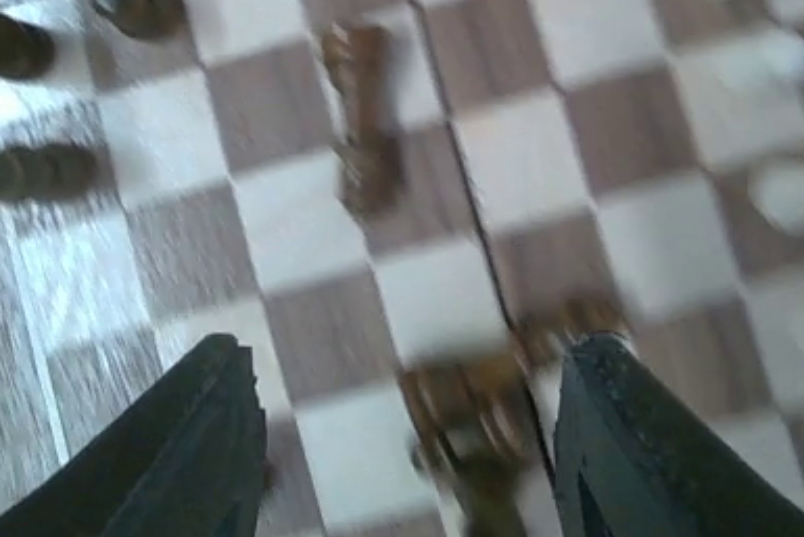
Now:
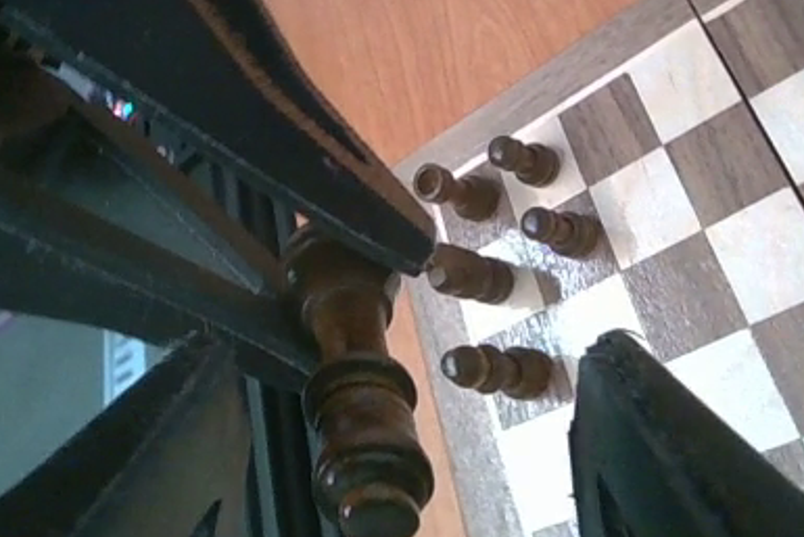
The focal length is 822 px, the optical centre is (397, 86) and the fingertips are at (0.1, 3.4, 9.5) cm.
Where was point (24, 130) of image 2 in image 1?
out of view
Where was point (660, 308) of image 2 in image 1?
[244, 115]
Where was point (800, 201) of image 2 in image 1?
[418, 22]
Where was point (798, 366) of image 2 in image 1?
[382, 193]
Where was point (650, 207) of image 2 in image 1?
out of view
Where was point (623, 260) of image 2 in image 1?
[206, 53]
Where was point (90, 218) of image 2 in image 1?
out of view
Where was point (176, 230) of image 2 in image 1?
out of view
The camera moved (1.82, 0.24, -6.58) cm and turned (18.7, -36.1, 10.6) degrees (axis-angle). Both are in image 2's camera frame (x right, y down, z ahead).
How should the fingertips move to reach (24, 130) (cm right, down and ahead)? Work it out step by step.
Match in image 1: out of view, so can't triangulate
Depth ~ 12.6 cm
Right of the camera = (x - centre x) * depth / focal length = (24 - 397) * 12.6 / 822 = -5.7 cm
Down from the camera = (y - centre y) * depth / focal length = (130 - 86) * 12.6 / 822 = 0.7 cm
Offset = (right, down, depth) - fingertips = (-5.7, 0.7, 12.6) - (0.1, 3.4, 9.5) = (-5.8, -2.7, 3.1) cm
Between the fingers? no
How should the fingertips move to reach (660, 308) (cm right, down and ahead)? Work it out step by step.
Match in image 1: (244, 115)
Lens distortion: small
With the camera's turn undone = (244, 115) rotated by (-18.7, 36.1, -10.6) degrees = (841, 401)
Disparity in x = 841 - 660 = 181 px
Pixels from centre = 841 - 397 = 444 px
Depth = (focal length * move right - pixels from centre * move ahead) / disparity = (822 * 1.82 - 444 * (-6.58)) / 181 = (1496.04 - (-2921.52)) / 181 = 4417.56 / 181 = 24.4 cm
Right of the camera = (x - centre x) * depth / focal length = (660 - 397) * 24.4 / 822 = 7.8 cm
Down from the camera = (y - centre y) * depth / focal length = (308 - 86) * 24.4 / 822 = 6.6 cm
Offset = (right, down, depth) - fingertips = (7.8, 6.6, 24.4) - (0.1, 3.4, 9.5) = (7.7, 3.2, 14.9) cm
Between the fingers? no
